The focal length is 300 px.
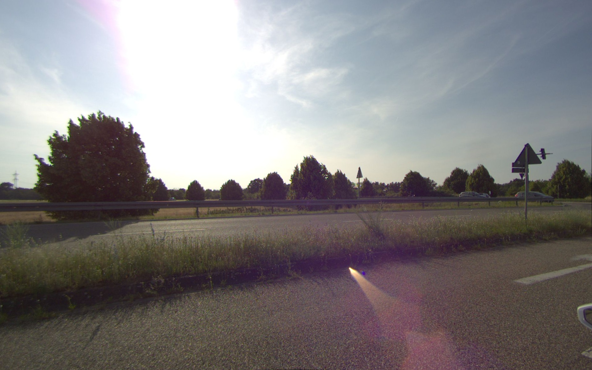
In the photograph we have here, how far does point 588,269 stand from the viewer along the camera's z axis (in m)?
5.58

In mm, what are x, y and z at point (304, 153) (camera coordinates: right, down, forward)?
(646, -3237, 29883)

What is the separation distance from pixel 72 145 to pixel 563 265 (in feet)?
63.1

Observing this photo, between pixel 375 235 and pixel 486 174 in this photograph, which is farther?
pixel 486 174

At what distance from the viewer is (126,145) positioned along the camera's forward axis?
1600 cm

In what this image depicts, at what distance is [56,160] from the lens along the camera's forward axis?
46.5 feet

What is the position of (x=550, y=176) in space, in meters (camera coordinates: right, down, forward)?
(49.97, -2.05, 60.15)

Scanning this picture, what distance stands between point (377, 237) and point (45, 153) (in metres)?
17.1

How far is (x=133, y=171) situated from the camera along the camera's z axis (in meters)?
16.0

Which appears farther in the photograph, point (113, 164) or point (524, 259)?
point (113, 164)

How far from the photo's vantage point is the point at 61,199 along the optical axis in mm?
14516

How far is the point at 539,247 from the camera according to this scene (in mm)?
7605

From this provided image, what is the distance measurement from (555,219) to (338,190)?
29401 millimetres

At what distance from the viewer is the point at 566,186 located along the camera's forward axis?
57294mm

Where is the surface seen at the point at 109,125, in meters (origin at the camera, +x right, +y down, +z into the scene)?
(-10.18, -3.18, 16.39)

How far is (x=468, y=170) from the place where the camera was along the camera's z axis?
231ft

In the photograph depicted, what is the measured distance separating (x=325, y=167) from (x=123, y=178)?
18300mm

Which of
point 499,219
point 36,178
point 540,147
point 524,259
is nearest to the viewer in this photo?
point 524,259

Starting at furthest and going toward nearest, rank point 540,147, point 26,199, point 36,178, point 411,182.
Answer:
point 411,182
point 540,147
point 36,178
point 26,199

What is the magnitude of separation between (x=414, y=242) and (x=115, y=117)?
54.8 feet

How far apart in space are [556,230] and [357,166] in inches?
471

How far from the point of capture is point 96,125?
52.0ft
